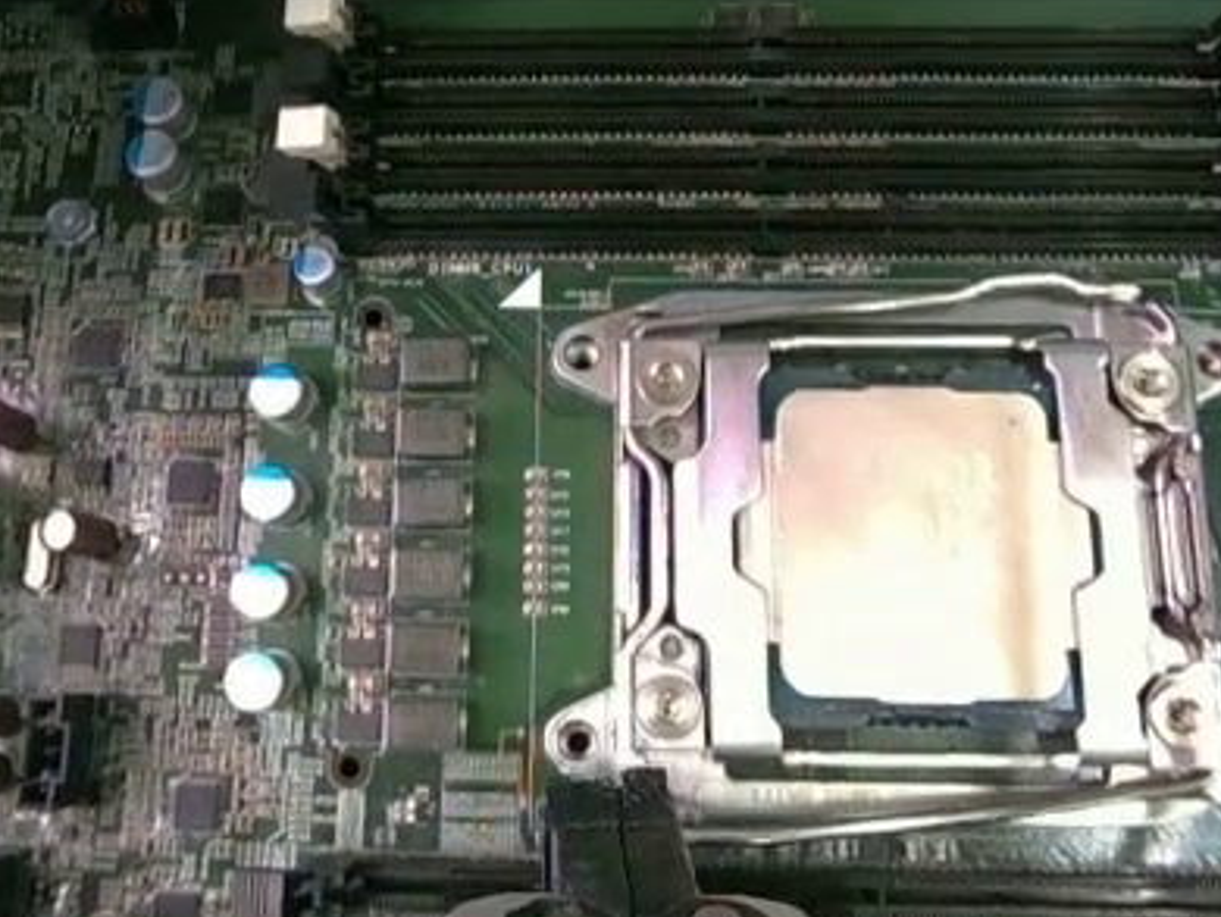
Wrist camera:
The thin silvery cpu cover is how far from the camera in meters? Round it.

0.18 m.

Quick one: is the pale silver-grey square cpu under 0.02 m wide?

No.

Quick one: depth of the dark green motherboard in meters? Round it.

0.18 m.

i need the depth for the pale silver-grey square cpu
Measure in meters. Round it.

0.17 m.

